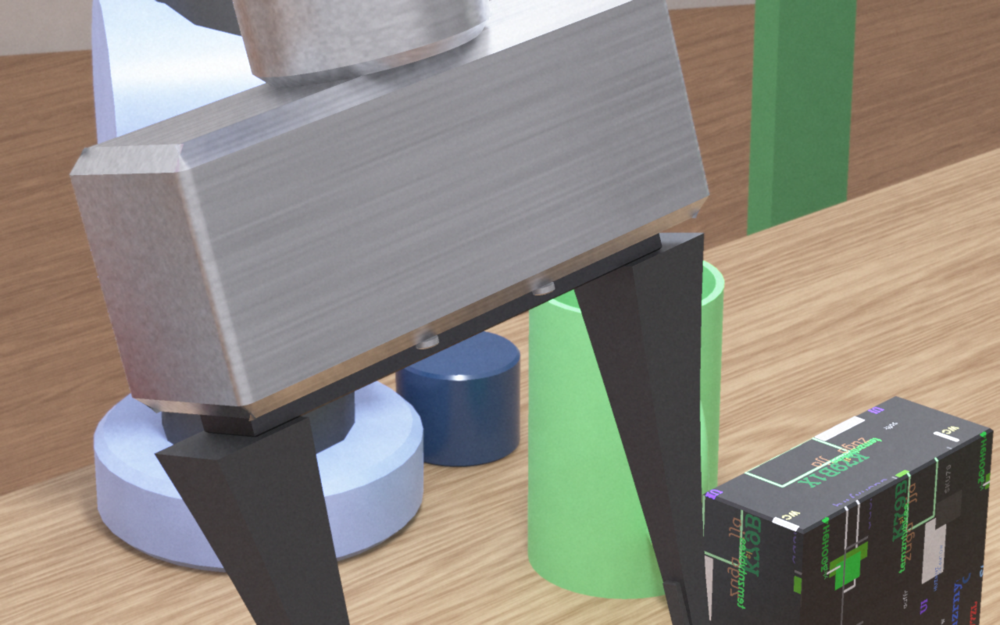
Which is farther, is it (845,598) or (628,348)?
(845,598)

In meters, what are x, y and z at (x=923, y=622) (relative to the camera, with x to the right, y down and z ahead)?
(0.122, 0.089, 0.817)

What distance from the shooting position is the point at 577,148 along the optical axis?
0.605 metres

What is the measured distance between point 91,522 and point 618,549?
21.6 cm

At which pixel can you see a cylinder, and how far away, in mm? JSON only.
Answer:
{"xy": [466, 401], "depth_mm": 1159}

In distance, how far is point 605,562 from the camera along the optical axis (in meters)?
1.061

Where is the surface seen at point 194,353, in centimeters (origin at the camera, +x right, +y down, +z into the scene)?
(-5.9, 0.8, 55.5)

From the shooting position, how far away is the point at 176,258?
548 mm

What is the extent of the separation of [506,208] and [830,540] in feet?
0.701

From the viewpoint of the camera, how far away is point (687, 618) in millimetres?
655

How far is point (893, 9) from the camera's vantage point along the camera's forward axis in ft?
14.166

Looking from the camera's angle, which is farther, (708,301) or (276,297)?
(708,301)

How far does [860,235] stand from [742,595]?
65.9 cm

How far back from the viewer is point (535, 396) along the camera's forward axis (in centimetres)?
106.0

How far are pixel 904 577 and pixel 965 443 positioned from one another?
4.2 cm

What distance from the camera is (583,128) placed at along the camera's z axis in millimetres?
606

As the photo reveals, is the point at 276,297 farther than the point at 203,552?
No

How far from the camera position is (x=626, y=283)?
24.91 inches
